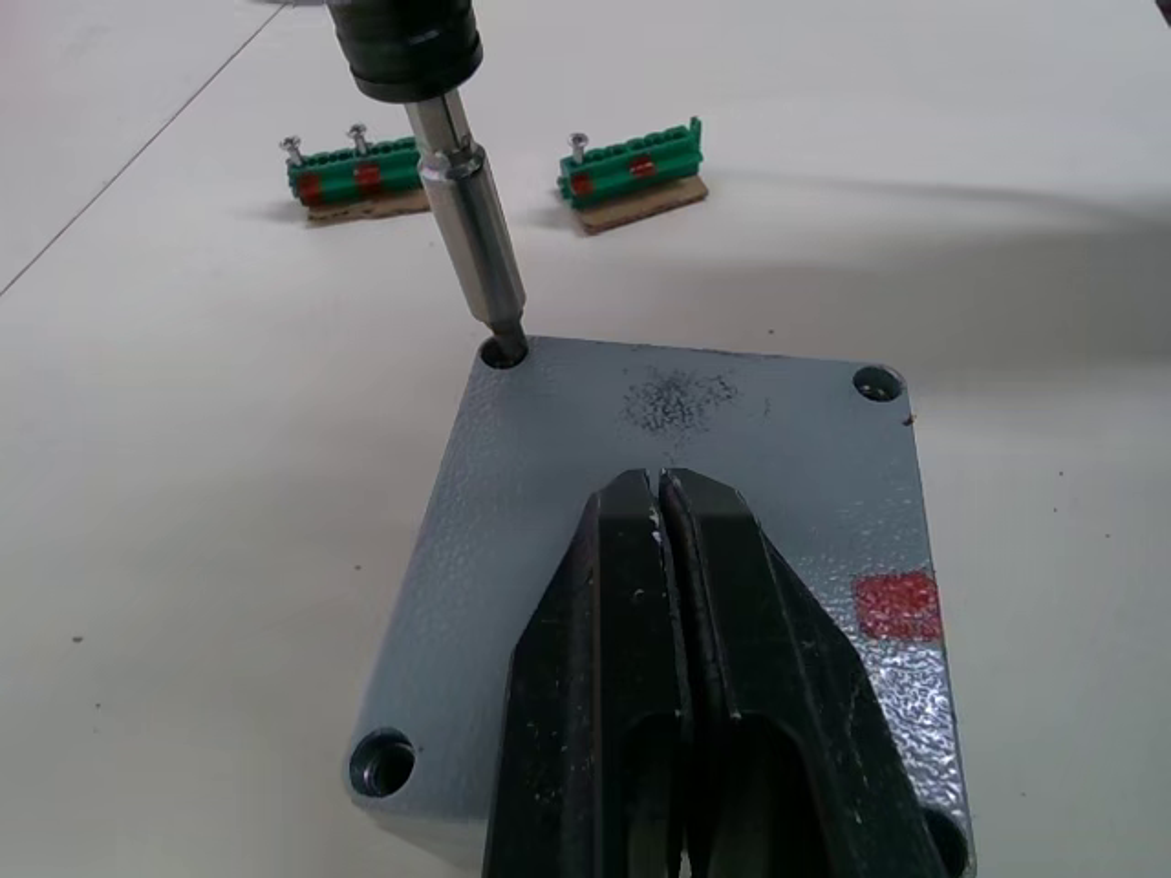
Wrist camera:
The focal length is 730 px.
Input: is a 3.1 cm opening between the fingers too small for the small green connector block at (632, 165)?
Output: Nope
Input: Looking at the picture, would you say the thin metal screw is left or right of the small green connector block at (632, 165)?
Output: Left
